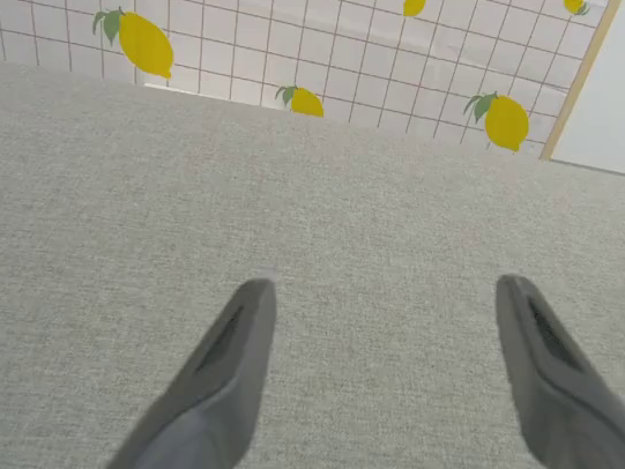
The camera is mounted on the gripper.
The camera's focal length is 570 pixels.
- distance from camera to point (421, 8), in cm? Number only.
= 84.6
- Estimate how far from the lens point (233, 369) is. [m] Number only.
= 0.088
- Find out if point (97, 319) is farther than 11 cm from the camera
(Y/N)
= Y
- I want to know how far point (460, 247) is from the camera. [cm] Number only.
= 30.1
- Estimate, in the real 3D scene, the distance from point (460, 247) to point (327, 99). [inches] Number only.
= 26.6
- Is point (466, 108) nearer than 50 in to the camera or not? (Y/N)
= Y
